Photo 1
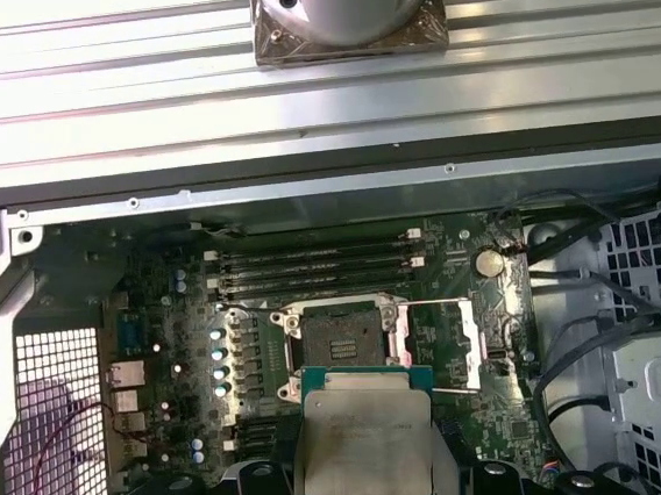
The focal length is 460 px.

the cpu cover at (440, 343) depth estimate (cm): 33.5
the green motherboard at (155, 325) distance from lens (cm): 34.5
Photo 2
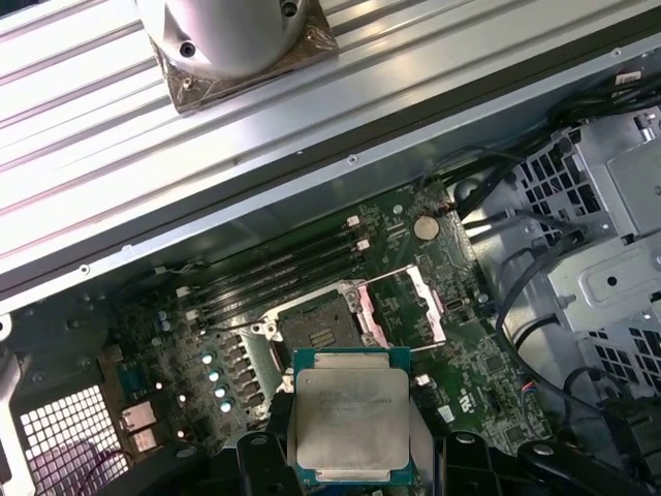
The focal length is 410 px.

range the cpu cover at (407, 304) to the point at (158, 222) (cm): 21.1
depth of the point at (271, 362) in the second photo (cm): 33.4
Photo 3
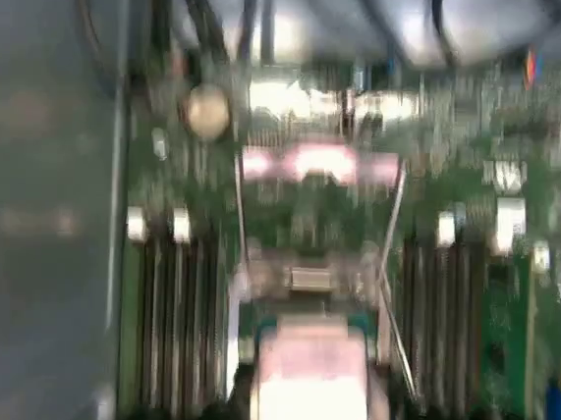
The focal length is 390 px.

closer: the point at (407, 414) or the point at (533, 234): point at (407, 414)
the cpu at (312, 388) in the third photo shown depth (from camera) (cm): 15.6
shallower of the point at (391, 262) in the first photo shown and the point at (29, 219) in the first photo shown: point at (29, 219) in the first photo shown
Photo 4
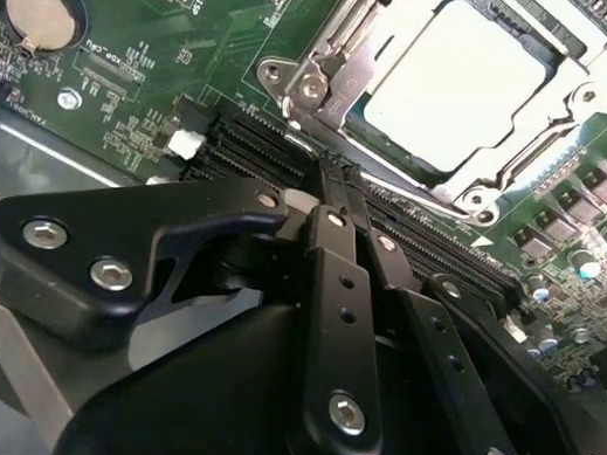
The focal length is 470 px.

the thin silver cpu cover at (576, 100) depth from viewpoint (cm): 13.8
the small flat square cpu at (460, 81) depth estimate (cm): 13.5
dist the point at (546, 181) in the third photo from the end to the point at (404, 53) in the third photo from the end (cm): 16.9
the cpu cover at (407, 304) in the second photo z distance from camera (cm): 33.6
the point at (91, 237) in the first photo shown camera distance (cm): 26.3
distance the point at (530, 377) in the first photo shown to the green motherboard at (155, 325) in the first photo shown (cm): 27.9
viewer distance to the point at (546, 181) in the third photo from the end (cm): 31.2
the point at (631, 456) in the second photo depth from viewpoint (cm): 26.4
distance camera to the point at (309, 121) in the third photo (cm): 18.7
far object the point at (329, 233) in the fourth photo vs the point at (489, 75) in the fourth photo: point at (489, 75) in the fourth photo
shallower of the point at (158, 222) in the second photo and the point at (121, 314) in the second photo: point at (158, 222) in the second photo
